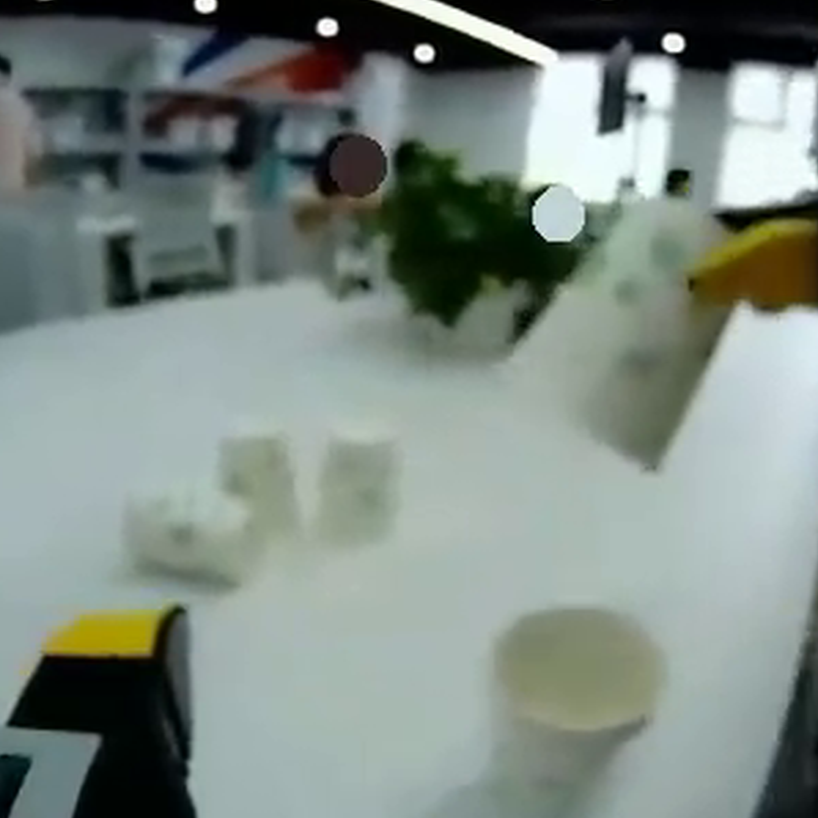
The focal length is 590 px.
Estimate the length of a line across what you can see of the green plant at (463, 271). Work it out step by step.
Real size ≈ 24.6 cm
Edge pixels: (444, 324), (500, 175)
Apparent size = √((500 − 444)² + (324 − 175)²) = 159 px
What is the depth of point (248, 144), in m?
3.671
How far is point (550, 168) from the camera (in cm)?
567.0
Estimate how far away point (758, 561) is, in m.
0.444
